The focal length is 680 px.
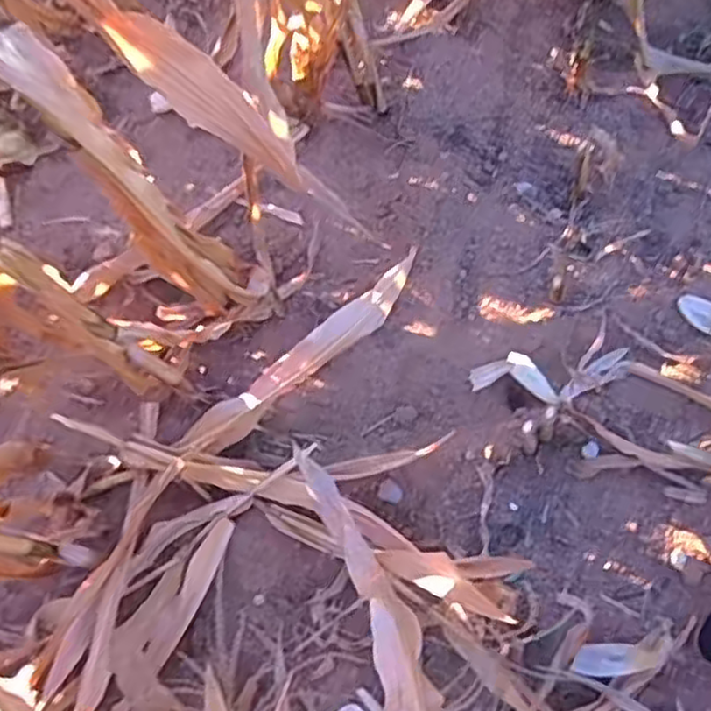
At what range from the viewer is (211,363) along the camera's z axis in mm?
1418

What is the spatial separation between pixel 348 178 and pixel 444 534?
817 mm

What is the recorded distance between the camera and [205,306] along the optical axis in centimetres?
134.5

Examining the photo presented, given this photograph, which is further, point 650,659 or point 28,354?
point 28,354

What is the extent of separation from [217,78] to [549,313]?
68.1cm

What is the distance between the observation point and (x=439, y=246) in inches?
55.52

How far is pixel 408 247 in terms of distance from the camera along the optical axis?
142.1 centimetres

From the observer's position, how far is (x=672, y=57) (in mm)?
1455

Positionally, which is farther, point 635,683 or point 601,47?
point 601,47

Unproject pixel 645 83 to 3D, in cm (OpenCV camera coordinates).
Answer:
(68.3, -64.0, 151.7)

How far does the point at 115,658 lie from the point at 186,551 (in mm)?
190

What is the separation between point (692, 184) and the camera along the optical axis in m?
1.37

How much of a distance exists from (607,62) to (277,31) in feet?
2.50

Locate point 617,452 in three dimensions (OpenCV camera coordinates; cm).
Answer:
(45.9, 16.9, 113.1)

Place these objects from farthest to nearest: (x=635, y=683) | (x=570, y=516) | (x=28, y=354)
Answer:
(x=28, y=354) > (x=570, y=516) > (x=635, y=683)

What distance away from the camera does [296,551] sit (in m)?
1.23

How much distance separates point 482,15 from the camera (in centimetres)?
169.9

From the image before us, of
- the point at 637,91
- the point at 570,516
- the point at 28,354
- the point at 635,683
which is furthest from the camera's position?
the point at 637,91

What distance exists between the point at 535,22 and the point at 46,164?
123.2 centimetres

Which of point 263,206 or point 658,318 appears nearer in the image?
point 658,318

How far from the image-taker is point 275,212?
152.9 cm

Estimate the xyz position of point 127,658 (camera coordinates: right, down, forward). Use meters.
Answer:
(-0.357, 0.492, 1.192)

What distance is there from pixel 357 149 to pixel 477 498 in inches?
32.53
